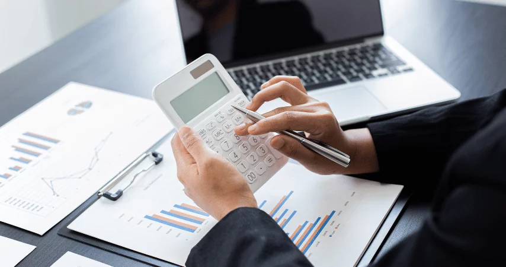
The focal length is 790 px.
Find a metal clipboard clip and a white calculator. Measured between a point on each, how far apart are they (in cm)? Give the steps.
Metal clipboard clip: at (125, 172), depth ≈ 93.4 cm
White calculator: at (218, 117), depth ≈ 87.9 cm
Gap across the image ≈ 12.8 cm
Depth gap = 93.4 − 87.9 = 5.5 cm
Distance = √(gap across the image² + depth gap²) = √(12.8² + 5.5²) = 13.9 cm
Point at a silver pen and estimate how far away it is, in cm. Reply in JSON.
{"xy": [305, 140], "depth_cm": 85.2}
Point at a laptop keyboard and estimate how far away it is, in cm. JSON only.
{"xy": [324, 68], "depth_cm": 111.2}
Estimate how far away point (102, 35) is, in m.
1.284
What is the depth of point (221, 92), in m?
0.905
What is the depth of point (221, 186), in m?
0.803
